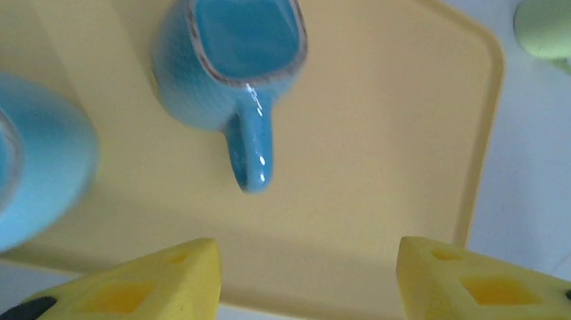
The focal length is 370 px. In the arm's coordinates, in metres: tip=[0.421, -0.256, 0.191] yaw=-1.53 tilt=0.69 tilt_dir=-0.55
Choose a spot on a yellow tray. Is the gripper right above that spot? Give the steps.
Yellow tray: at (383, 123)
Where the gripper would land: (203, 198)
Offset right in the picture ≈ 0.139 m
Offset up in the picture ≈ 0.051 m
Picture right, in the arm's axes = (cos(yaw), sin(yaw)) = (cos(-1.53), sin(-1.53)) = (0.041, -0.999)
Picture up, in the arm's axes = (-sin(yaw), cos(yaw)) = (0.999, 0.041)
Move = offset right × picture right + offset up × picture up = 0.139 × (0.041, -0.999) + 0.051 × (0.999, 0.041) = (0.057, -0.137) m
Goal = tip + move = (0.421, -0.256) + (0.057, -0.137) = (0.478, -0.393) m
Distance to move = √(0.057² + (-0.137)²) = 0.148 m
Lined up (within 0.02 m)? 0.148 ≥ 0.02, so no
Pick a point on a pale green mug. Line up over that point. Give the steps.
Pale green mug: at (560, 23)
Where the gripper would land: (203, 198)
Offset right in the picture ≈ 0.297 m
Offset up in the picture ≈ 0.140 m
Picture right, in the arm's axes = (cos(yaw), sin(yaw)) = (cos(-1.53), sin(-1.53)) = (0.041, -0.999)
Picture up, in the arm's axes = (-sin(yaw), cos(yaw)) = (0.999, 0.041)
Move = offset right × picture right + offset up × picture up = 0.297 × (0.041, -0.999) + 0.140 × (0.999, 0.041) = (0.152, -0.291) m
Goal = tip + move = (0.421, -0.256) + (0.152, -0.291) = (0.573, -0.547) m
Distance to move = √(0.152² + (-0.291)²) = 0.328 m
Lined up already (within 0.02 m)? 0.328 ≥ 0.02, so no
